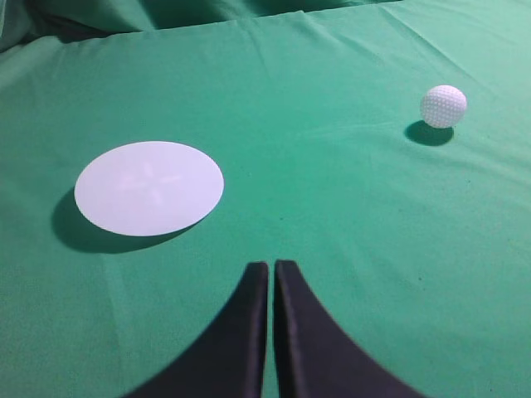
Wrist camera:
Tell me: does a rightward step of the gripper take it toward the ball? yes
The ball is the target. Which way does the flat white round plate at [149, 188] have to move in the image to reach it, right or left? right
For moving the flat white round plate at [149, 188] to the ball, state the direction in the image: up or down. up
